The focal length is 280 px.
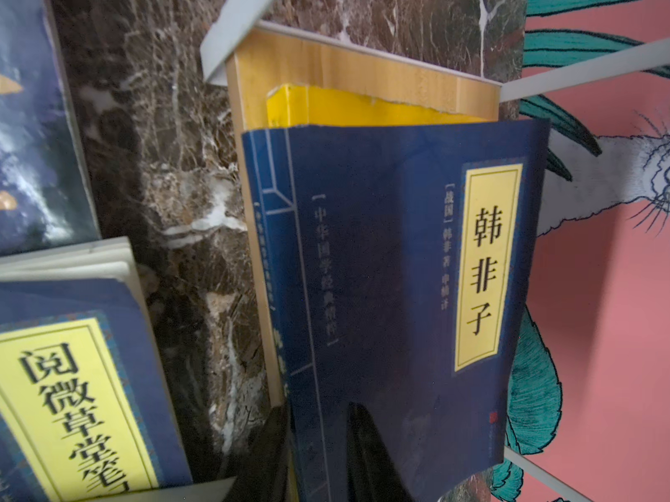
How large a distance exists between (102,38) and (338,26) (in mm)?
118

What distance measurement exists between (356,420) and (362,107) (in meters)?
0.104

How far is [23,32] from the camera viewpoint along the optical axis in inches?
2.82

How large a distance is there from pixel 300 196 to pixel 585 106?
1.148ft

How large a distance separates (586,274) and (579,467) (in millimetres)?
235

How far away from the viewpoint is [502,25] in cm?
27.7

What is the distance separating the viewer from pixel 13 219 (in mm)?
78

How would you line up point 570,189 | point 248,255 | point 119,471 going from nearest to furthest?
point 119,471 < point 248,255 < point 570,189

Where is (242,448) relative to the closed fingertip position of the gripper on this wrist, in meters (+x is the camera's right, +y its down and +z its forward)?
(-0.047, 0.054, 0.065)

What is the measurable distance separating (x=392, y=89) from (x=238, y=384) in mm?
167

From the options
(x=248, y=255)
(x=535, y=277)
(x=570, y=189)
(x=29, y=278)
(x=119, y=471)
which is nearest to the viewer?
(x=29, y=278)

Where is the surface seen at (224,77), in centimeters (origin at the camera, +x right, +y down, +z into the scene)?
(-5.0, -7.2, 12.5)

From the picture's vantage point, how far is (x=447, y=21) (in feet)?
0.742

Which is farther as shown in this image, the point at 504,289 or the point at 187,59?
the point at 504,289

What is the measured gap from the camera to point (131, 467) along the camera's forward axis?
102mm

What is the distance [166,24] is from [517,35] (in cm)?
32.6

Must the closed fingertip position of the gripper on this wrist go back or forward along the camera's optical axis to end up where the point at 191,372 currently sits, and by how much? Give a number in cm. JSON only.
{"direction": "forward", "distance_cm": 4.2}

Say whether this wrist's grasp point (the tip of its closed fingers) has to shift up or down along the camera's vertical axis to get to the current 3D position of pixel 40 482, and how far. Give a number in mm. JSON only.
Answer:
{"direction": "down", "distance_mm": 19}

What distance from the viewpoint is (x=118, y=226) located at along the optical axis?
0.109 metres

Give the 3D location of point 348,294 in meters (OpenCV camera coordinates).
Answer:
(0.004, 0.014, 0.098)

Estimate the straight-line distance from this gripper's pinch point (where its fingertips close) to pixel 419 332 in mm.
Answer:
59

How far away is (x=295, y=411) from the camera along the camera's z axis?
9.0cm

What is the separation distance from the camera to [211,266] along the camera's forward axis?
0.441 ft

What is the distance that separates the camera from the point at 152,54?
0.361ft

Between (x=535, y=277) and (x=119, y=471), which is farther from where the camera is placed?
(x=535, y=277)

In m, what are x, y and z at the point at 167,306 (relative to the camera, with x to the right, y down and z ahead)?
(-0.077, 0.024, 0.124)
